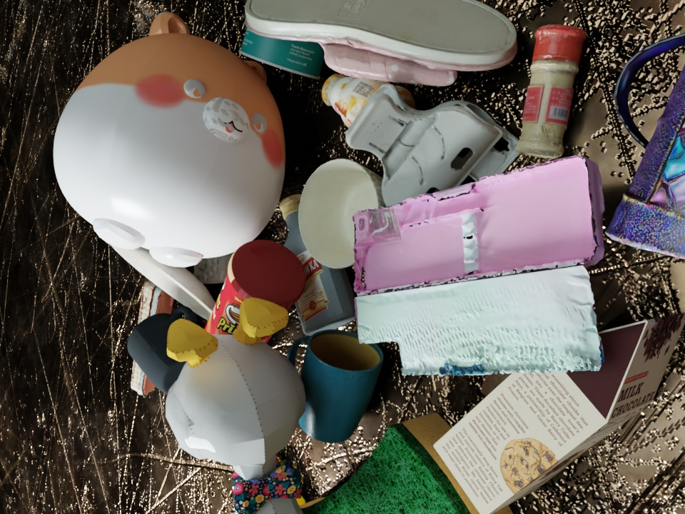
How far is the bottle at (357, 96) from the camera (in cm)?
69.6
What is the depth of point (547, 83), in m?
0.54
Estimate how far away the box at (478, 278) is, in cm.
54.3
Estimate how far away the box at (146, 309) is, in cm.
101.7
